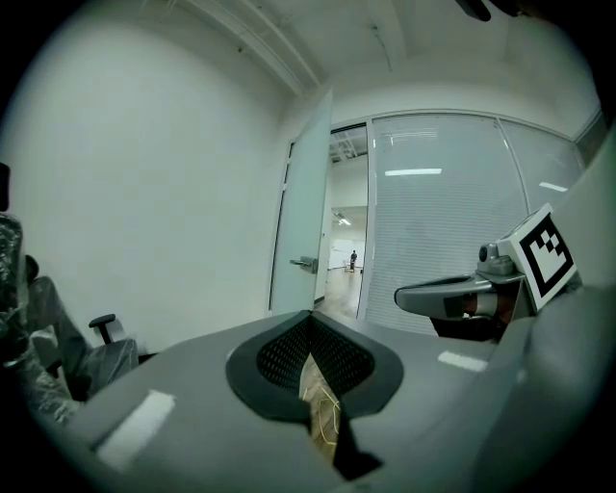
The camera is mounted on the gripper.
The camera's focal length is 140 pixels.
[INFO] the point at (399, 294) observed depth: 13.9 centimeters
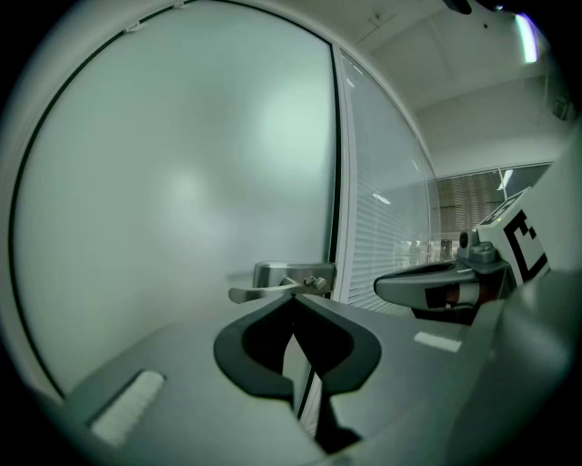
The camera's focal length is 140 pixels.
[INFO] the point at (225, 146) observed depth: 21.8 centimeters
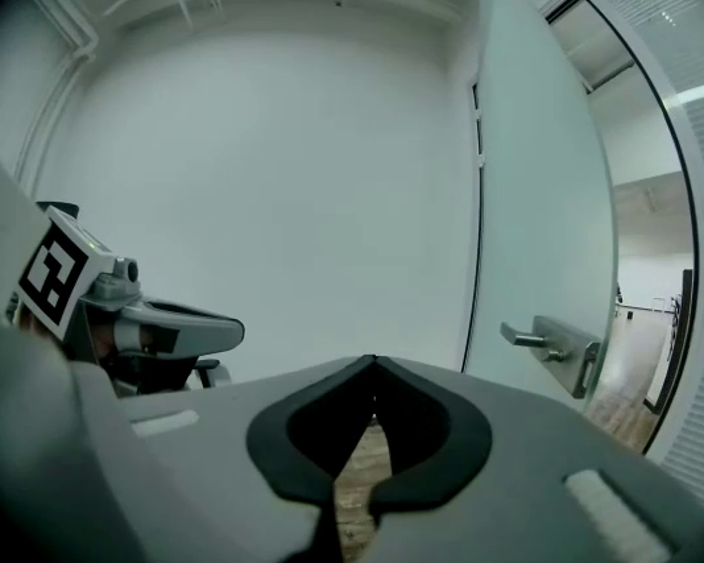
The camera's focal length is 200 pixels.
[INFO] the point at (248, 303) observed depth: 90.7 centimeters
